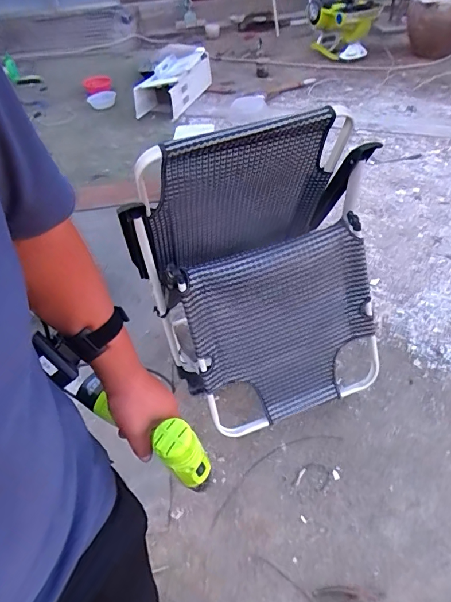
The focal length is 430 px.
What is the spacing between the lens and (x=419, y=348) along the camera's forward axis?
5.114 feet

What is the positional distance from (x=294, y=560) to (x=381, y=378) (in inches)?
26.06

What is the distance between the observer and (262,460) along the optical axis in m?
1.331

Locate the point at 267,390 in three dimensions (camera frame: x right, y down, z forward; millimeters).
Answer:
(122, 264, 1253)

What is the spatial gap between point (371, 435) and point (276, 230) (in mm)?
763

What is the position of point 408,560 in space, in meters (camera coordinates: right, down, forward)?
(0.457, 0.650, 1.067)

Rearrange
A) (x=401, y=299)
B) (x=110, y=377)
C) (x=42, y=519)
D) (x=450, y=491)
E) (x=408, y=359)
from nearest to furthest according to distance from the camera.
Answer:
(x=42, y=519) < (x=110, y=377) < (x=450, y=491) < (x=408, y=359) < (x=401, y=299)

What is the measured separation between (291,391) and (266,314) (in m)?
0.256

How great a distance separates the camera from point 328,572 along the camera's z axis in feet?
3.500

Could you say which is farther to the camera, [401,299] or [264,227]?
[401,299]

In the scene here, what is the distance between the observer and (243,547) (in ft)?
3.765

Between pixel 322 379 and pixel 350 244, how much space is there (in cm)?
41.5

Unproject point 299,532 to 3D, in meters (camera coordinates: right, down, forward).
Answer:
(0.202, 0.628, 1.159)

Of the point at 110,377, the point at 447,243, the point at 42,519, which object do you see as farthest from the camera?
the point at 447,243

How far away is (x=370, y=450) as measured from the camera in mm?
1289

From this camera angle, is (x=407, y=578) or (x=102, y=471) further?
(x=407, y=578)

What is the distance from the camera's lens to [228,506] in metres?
1.234

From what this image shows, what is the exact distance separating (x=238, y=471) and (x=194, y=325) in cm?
50.4

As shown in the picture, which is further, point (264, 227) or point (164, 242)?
point (264, 227)

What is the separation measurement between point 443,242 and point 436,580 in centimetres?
147.4

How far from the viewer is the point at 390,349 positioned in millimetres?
1585

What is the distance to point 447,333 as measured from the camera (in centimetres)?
158.6

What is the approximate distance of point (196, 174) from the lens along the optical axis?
1073 mm
